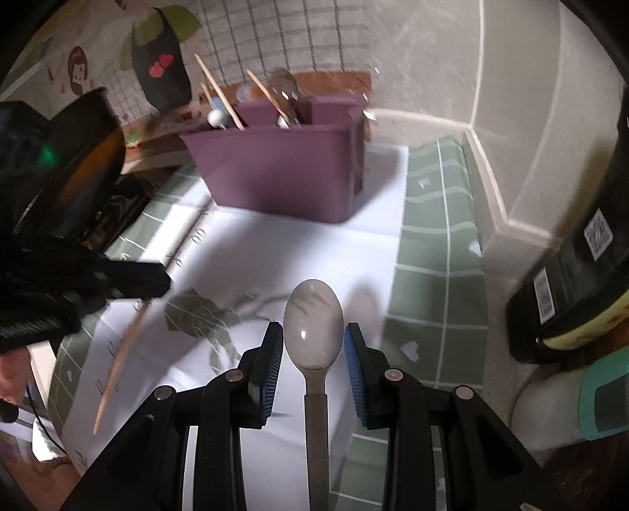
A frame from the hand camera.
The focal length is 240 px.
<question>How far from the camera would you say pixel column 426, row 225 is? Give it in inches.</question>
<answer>8.7</answer>
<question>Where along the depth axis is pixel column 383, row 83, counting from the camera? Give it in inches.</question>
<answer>9.9</answer>
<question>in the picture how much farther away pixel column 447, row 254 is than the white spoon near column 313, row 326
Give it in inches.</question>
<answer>3.2</answer>
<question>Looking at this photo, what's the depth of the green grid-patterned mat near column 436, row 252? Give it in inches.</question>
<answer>8.0</answer>
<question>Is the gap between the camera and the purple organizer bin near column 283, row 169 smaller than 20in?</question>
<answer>Yep.</answer>
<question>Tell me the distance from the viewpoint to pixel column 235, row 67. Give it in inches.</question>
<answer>10.9</answer>
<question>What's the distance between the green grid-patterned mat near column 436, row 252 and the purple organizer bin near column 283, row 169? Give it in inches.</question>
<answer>6.2</answer>
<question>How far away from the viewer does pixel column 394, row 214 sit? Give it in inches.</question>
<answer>9.4</answer>
